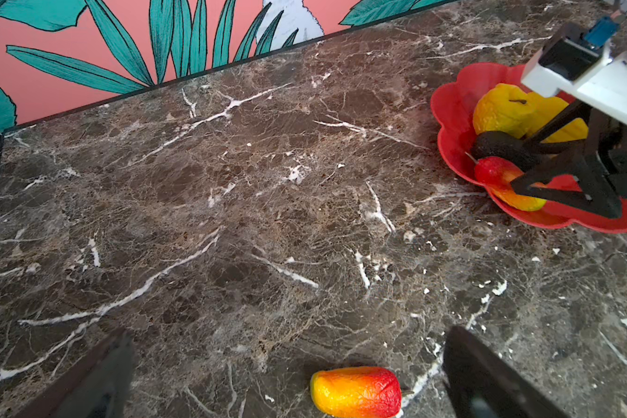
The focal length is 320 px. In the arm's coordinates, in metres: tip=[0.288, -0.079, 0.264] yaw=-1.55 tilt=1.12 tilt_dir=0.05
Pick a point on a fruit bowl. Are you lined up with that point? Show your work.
Fruit bowl: pixel (456, 96)
Where the gripper would land if lowered vertically: (302, 398)
Error right in the image ≈ 0.233 m
Error up in the image ≈ 0.322 m
Image right, in the arm's axes = (cos(yaw), sin(yaw)) = (cos(-1.55), sin(-1.55)) = (0.021, -1.000)
Image up, in the arm's axes = (-sin(yaw), cos(yaw)) = (1.000, 0.021)
Move = error right × image right + error up × image up = 0.233 × (0.021, -1.000) + 0.322 × (1.000, 0.021) = (0.327, -0.226) m
Goal = tip + move = (0.288, -0.079) + (0.327, -0.226) = (0.615, -0.305) m
Length of the move = √(0.327² + (-0.226)²) = 0.397 m
Lined up (within 0.02 m)? 0.397 ≥ 0.02, so no
